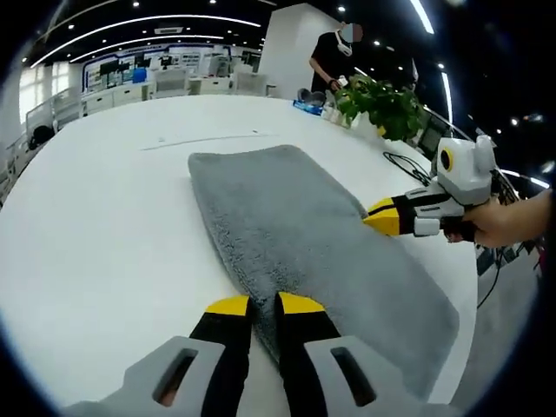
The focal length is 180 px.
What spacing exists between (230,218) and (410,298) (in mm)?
186

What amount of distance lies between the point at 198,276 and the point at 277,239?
0.070 meters

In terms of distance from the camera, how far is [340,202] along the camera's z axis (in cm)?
20.5

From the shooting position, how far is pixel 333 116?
70.3cm

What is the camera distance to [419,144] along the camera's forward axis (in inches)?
175.33

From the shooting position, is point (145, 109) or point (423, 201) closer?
point (423, 201)

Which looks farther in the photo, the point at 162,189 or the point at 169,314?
the point at 162,189

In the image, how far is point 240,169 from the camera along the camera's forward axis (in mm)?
211

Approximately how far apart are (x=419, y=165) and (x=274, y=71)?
3.082 meters

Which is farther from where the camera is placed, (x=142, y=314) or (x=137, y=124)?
(x=137, y=124)

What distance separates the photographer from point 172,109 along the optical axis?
1.504 ft

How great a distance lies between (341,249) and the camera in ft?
0.506

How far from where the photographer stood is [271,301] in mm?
111

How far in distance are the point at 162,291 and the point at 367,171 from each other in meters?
0.419

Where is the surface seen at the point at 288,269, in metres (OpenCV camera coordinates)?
(0.012, 0.043, 0.131)

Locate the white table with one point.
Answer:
[96,217]

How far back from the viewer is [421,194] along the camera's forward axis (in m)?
0.182

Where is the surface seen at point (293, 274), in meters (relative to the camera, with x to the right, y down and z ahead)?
(0.015, 0.046, 0.129)
